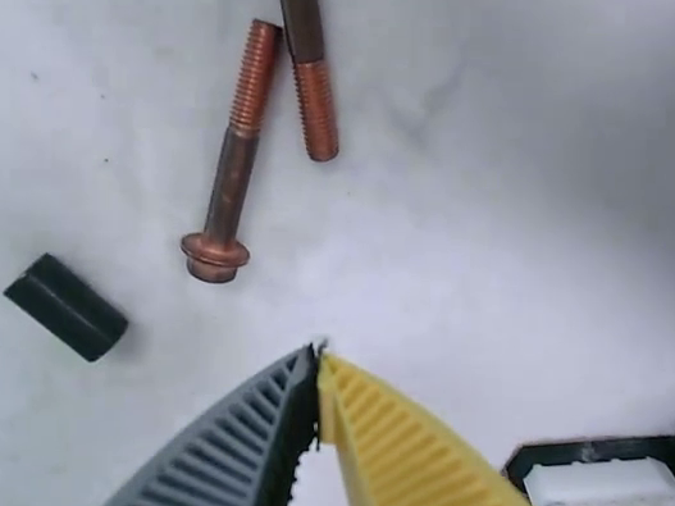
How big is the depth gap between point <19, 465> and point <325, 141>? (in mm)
Around 60 millimetres deeper.
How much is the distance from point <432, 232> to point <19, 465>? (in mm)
roughly 182 millimetres
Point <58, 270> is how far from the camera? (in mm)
185 millimetres or so.
